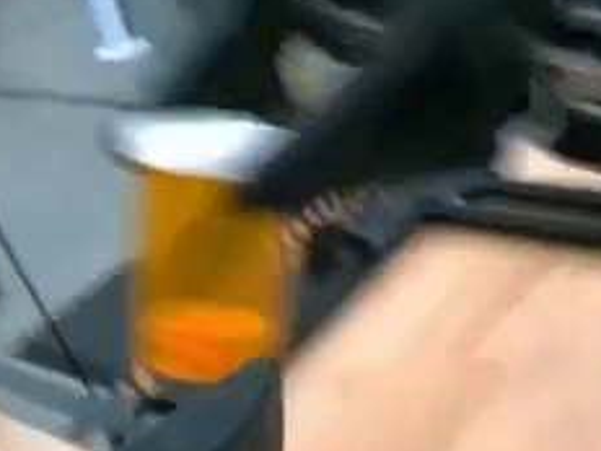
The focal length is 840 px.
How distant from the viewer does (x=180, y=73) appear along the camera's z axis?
0.820ft

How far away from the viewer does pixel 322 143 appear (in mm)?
208

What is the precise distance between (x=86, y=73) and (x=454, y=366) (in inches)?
158.02

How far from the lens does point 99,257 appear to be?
266.3cm

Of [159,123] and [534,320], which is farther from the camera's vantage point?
[534,320]

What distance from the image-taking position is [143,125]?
8.97 inches

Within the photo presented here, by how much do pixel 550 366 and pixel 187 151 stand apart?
429mm

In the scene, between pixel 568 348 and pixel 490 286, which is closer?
pixel 568 348

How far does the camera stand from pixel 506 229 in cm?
73.6

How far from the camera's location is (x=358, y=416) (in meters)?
0.575

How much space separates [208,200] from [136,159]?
0.071 feet

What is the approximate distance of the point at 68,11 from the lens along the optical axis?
5.397m

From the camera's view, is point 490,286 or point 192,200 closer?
point 192,200

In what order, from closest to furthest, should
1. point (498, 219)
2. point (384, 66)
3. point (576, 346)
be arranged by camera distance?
point (384, 66) < point (576, 346) < point (498, 219)

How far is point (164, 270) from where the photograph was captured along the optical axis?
22.2cm

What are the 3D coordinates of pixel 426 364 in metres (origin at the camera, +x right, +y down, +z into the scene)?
(0.093, 0.102, 0.605)

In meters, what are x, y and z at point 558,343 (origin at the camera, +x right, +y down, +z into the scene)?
(0.188, 0.086, 0.590)

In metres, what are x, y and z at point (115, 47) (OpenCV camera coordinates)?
(-0.967, -0.938, 4.616)

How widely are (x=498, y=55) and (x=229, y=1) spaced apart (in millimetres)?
86

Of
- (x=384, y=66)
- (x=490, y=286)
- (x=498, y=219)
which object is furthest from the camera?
(x=498, y=219)

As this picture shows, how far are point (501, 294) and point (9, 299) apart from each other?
213.7cm

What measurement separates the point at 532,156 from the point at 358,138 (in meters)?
0.644

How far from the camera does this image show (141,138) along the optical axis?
0.725 ft
